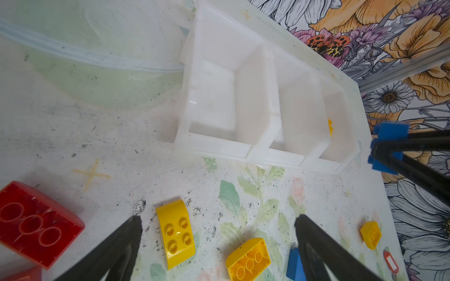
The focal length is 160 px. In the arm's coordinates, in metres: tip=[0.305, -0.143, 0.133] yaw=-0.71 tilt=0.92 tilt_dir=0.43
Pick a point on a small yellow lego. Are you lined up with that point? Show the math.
Small yellow lego: pixel (172, 213)
Where the gripper would land if lowered vertically: (173, 212)
Gap right in the image: about -0.002 m
Gap up in the image: about -0.001 m
Image right, in the arm's axes = (cos(yaw), sin(yaw)) = (cos(-0.71), sin(-0.71)) = (0.758, -0.652)
Image up, in the arm's axes = (-sin(yaw), cos(yaw)) = (0.652, 0.758)
Move = gap right * image right + gap up * image up = -0.002 * (0.758, -0.652) + (-0.001) * (0.652, 0.758) = (-0.002, 0.001) m
Target = tip + move = (0.305, -0.143) + (-0.002, 0.001) = (0.303, -0.142) m
Length of the move = sqrt((-0.002)^2 + 0.001^2) = 0.002 m
Lined up (within 0.02 m)? 0.002 < 0.02, so yes
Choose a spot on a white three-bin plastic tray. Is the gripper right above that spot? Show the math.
White three-bin plastic tray: pixel (260, 103)
Where the gripper would land if lowered vertically: (173, 212)
Gap right in the image: about 0.101 m
Gap up in the image: about 0.134 m
Image right, in the arm's axes = (cos(yaw), sin(yaw)) = (cos(-0.71), sin(-0.71)) = (0.758, -0.652)
Image up, in the arm's axes = (-sin(yaw), cos(yaw)) = (0.652, 0.758)
Move = gap right * image right + gap up * image up = 0.101 * (0.758, -0.652) + 0.134 * (0.652, 0.758) = (0.164, 0.036) m
Target = tip + move = (0.305, -0.143) + (0.164, 0.036) = (0.469, -0.107) m
Length of the move = sqrt(0.164^2 + 0.036^2) = 0.168 m
Lined up (within 0.02 m)? 0.168 >= 0.02, so no
